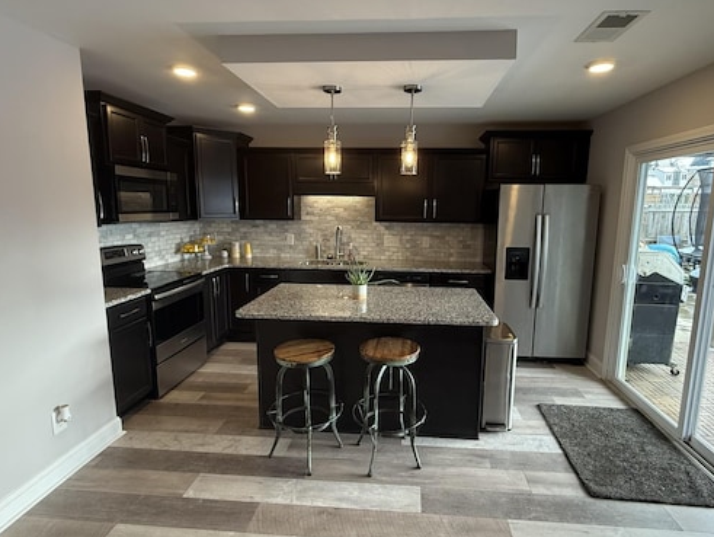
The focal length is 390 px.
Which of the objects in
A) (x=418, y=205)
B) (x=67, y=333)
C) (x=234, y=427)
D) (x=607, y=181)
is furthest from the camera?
(x=418, y=205)

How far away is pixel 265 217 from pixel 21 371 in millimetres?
2868

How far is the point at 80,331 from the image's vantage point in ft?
8.14

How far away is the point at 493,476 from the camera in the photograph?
2.25 m

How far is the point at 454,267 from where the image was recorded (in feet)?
14.4

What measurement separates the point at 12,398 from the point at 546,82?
12.4 ft

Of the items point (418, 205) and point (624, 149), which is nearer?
point (624, 149)

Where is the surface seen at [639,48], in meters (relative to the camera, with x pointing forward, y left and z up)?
(2.11, -1.63, 1.26)

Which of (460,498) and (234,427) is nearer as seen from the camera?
(460,498)

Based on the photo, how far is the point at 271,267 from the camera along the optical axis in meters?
4.38

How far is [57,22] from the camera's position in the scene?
203 centimetres

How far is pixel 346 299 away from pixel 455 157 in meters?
2.36

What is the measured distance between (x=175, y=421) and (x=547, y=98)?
12.8 feet

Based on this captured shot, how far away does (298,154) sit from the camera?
4493 mm

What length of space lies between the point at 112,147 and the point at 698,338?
4.32 m

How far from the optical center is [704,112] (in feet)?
7.61

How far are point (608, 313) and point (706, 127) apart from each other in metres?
1.71

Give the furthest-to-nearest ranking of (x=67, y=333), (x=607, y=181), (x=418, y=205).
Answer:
(x=418, y=205), (x=607, y=181), (x=67, y=333)

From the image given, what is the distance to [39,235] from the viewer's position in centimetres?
218

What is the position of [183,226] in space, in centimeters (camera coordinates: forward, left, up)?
(475, 203, 51)

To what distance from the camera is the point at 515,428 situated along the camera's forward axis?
2.73 meters

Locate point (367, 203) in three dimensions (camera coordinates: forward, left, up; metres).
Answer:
(4.75, -0.15, 0.81)

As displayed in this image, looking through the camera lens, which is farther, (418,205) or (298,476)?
(418,205)
